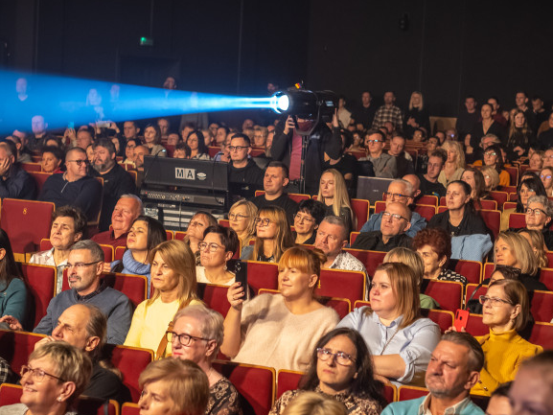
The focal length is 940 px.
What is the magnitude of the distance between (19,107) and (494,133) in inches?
239

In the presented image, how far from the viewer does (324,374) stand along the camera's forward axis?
294 cm

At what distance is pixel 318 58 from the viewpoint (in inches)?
635

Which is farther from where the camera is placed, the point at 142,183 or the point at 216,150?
the point at 216,150

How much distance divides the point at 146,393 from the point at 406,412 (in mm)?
801

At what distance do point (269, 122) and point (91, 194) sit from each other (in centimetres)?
839

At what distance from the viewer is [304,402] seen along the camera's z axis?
235 cm

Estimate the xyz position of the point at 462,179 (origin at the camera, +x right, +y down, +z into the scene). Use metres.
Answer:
(1.31, -0.20, 6.53)

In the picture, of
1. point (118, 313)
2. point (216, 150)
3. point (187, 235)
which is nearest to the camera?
point (118, 313)

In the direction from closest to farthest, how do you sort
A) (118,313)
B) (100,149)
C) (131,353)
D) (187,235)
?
1. (131,353)
2. (118,313)
3. (187,235)
4. (100,149)

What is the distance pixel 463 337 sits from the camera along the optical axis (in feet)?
9.28

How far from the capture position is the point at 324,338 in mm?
2996

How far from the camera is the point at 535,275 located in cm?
478

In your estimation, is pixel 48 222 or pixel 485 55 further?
pixel 485 55

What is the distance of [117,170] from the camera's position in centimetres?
708

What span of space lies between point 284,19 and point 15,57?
5185 mm

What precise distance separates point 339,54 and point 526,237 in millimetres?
11467

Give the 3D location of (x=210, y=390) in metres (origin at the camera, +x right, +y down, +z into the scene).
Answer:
(-0.22, 0.60, 3.05)

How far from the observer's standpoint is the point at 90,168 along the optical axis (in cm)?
714

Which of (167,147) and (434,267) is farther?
(167,147)

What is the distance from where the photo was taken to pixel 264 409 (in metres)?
3.20

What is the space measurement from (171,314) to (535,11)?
476 inches

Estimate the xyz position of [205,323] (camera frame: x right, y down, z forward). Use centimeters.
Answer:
(-24, 39, 318)
